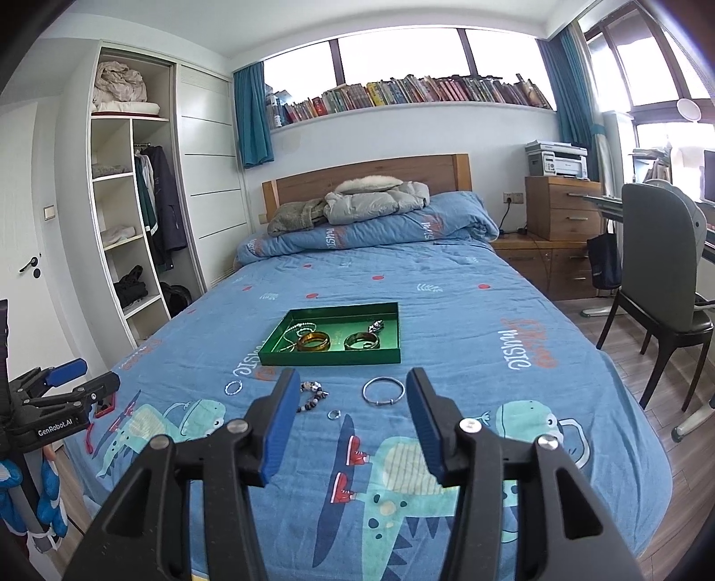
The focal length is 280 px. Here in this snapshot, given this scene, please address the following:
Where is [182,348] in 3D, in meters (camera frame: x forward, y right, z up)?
(0.694, -0.510, -0.143)

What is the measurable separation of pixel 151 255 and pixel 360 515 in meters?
1.631

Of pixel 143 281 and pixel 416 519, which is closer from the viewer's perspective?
pixel 416 519

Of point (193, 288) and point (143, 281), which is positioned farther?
point (193, 288)

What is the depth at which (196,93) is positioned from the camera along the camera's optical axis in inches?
51.58

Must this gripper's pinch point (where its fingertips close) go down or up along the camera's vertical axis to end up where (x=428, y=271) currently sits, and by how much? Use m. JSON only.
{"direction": "up", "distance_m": 0.145}

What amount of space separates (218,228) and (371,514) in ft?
6.468

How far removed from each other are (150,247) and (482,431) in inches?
69.29

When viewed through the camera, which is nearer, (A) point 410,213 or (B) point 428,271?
(B) point 428,271

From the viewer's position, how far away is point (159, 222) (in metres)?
1.322

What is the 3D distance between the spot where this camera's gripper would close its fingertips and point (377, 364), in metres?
0.405

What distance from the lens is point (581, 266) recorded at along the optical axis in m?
1.394

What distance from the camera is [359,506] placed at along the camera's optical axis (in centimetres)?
26.3

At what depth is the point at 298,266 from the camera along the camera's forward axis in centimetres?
132.5

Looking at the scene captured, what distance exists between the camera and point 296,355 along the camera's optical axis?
542 millimetres

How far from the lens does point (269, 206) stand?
2014 millimetres

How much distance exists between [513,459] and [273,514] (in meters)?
0.330

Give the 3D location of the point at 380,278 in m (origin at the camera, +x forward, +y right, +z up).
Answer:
(0.997, 0.099, 0.081)

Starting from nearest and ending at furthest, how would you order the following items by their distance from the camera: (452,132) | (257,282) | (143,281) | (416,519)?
(416,519) < (257,282) < (143,281) < (452,132)

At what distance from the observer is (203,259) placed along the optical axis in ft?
5.307

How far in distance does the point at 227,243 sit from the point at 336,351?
171.6 cm

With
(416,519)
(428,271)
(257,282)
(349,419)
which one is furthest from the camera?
(257,282)

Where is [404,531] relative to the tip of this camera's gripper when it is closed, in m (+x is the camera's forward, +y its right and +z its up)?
(0.095, 0.056, -0.224)

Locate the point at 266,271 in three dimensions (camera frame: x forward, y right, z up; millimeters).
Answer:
(1346, -447, 147)

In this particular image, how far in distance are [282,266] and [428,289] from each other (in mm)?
826

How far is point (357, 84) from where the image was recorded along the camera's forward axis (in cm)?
159.9

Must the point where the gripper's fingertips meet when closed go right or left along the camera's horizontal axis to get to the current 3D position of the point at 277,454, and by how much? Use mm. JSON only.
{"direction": "left", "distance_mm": 26}
